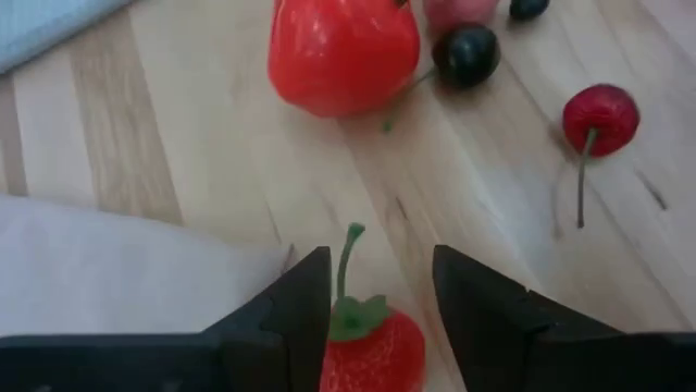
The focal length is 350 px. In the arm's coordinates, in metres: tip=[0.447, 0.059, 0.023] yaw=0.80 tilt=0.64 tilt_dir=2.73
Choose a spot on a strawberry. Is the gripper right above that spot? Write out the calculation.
Strawberry: pixel (370, 346)
Where the gripper would land: (396, 263)
Offset right in the image ≈ -0.004 m
Offset up in the image ≈ -0.026 m
Image right, in the arm's axes = (cos(yaw), sin(yaw)) = (cos(0.80), sin(0.80)) = (0.697, 0.717)
Image up, in the arm's axes = (-sin(yaw), cos(yaw)) = (-0.717, 0.697)
Move = offset right × image right + offset up × image up = -0.004 × (0.697, 0.717) + (-0.026) × (-0.717, 0.697) = (0.016, -0.021) m
New position = tip + move = (0.447, 0.059) + (0.016, -0.021) = (0.463, 0.038) m
Distance to move = √(0.016² + (-0.021)²) = 0.026 m
Lined up (within 0.02 m)? 0.026 ≥ 0.02, so no
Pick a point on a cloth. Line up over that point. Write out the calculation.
Cloth: pixel (120, 286)
Where the gripper would land: (396, 263)
Offset right in the image ≈ -0.122 m
Offset up in the image ≈ -0.011 m
Image right, in the arm's axes = (cos(yaw), sin(yaw)) = (cos(0.80), sin(0.80)) = (0.697, 0.717)
Image up, in the arm's axes = (-sin(yaw), cos(yaw)) = (-0.717, 0.697)
Move = offset right × image right + offset up × image up = -0.122 × (0.697, 0.717) + (-0.011) × (-0.717, 0.697) = (-0.077, -0.095) m
New position = tip + move = (0.447, 0.059) + (-0.077, -0.095) = (0.370, -0.036) m
Distance to move = √((-0.077)² + (-0.095)²) = 0.122 m
Lined up before the move (within 0.02 m)? 0.122 ≥ 0.02, so no
